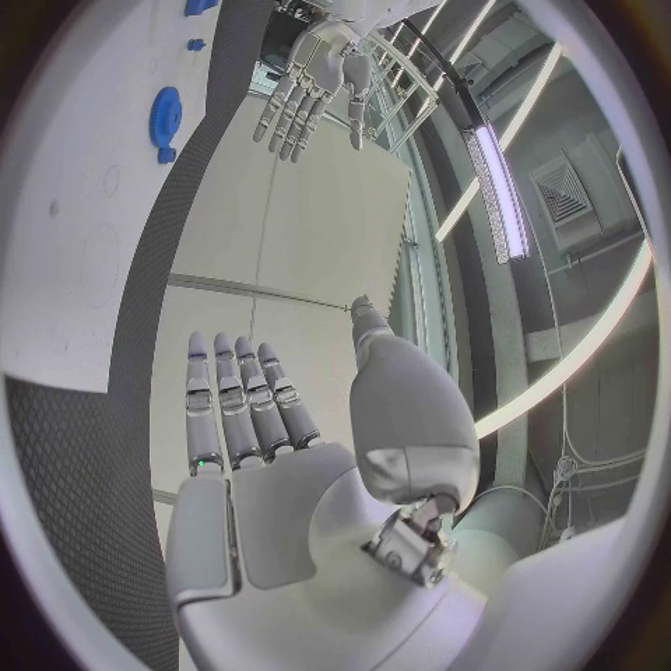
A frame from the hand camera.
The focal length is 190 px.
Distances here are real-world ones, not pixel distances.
- the point at [489, 287] ↔ the point at [345, 211] distance: 1687 millimetres.
- depth separation the point at [220, 243] to the point at [431, 295]: 1214 millimetres.
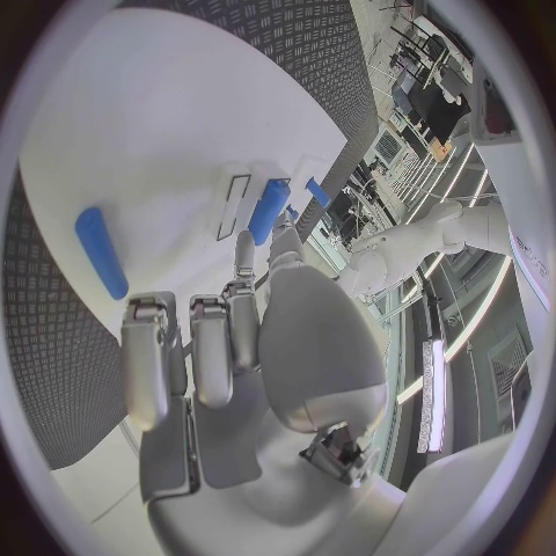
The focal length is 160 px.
- the point at [246, 187] ↔ the point at [202, 285] distance: 128 millimetres.
- depth separation the point at [166, 192] to the point at [277, 168]: 66 millimetres.
